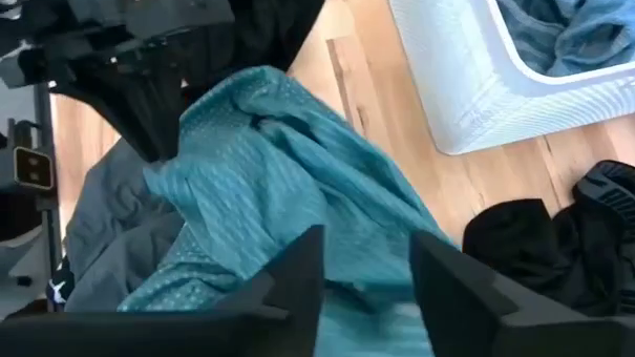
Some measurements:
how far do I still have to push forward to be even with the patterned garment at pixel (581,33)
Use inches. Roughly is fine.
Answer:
8 in
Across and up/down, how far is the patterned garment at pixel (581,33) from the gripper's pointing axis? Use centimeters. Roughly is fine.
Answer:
right 18 cm / up 7 cm
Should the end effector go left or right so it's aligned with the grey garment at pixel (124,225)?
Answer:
left
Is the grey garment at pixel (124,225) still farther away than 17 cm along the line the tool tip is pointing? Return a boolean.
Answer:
true
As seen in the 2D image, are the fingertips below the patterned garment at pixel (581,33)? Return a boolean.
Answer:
true
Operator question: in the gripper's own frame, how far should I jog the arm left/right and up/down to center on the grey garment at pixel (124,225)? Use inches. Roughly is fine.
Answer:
left 10 in / down 5 in
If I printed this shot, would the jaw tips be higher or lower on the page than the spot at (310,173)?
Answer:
lower
